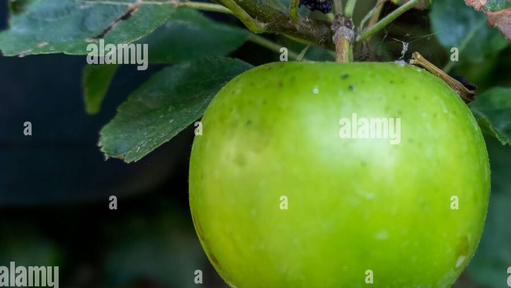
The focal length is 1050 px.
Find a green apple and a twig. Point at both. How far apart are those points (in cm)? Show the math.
Green apple: pixel (338, 187), depth ~ 27.3 cm
Twig: pixel (259, 12), depth ~ 28.5 cm
Offset in the image plane ~ 5.2 cm
Depth offset = 28.5 - 27.3 = 1.2 cm
Distance = sqrt(offset in the image plane**2 + depth offset**2) = sqrt(5.2**2 + 1.2**2) = 5.3 cm
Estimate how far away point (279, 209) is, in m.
0.275
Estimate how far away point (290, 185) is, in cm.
27.3
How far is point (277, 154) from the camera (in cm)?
27.4
